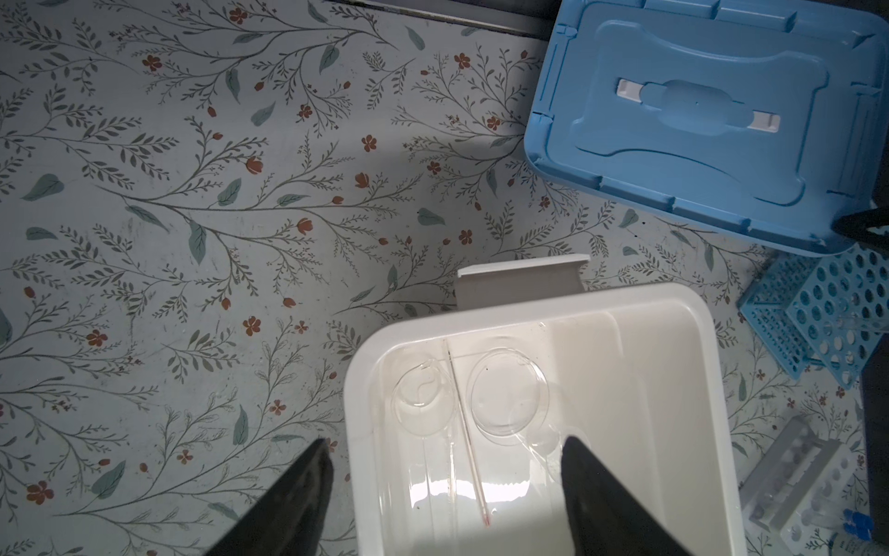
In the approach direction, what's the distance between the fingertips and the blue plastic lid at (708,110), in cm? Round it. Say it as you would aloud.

Twenty-eight centimetres

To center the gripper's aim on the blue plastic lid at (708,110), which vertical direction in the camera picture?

Up

